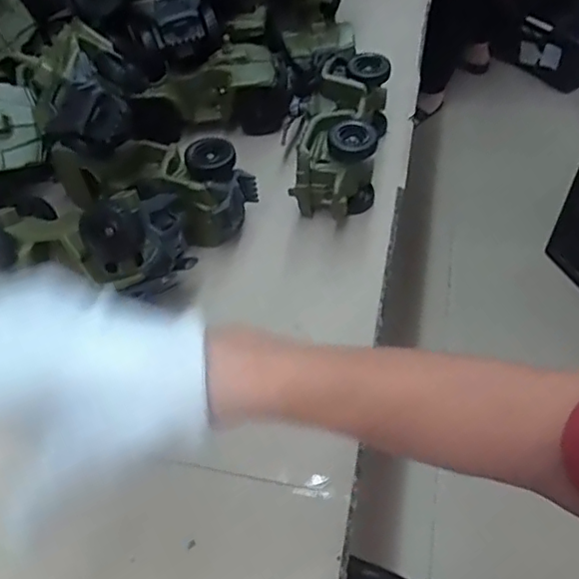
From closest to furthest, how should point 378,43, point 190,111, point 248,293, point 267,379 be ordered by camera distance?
point 267,379
point 248,293
point 190,111
point 378,43

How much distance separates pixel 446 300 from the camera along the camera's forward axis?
1328 millimetres

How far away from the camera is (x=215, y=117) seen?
2.115 feet

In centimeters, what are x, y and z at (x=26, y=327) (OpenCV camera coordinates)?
(-11.9, 1.7, 26.9)

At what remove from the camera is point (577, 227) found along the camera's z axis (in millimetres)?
1324

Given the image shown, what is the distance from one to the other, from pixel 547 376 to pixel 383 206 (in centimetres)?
27.3

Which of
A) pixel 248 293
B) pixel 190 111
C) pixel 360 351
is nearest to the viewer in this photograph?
pixel 360 351

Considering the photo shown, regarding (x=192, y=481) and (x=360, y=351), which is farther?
(x=192, y=481)

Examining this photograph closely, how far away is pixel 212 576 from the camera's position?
1.230 ft

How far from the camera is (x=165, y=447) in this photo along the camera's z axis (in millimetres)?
263

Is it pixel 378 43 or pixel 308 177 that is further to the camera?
pixel 378 43

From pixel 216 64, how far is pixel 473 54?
57.25 inches

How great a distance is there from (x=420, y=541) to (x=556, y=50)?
1.427 m

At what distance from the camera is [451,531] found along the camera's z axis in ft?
3.491

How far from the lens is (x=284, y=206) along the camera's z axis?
0.576 m

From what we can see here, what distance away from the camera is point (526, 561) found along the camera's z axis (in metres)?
1.011

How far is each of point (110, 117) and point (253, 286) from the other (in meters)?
0.181

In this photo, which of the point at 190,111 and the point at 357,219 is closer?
the point at 357,219

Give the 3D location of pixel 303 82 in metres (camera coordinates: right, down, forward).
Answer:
(0.016, -0.226, 0.650)

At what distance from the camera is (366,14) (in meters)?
0.780

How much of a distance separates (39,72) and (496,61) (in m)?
1.680

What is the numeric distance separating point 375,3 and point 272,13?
0.566 feet

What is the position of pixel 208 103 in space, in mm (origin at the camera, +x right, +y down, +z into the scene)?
(-88, -200, 641)
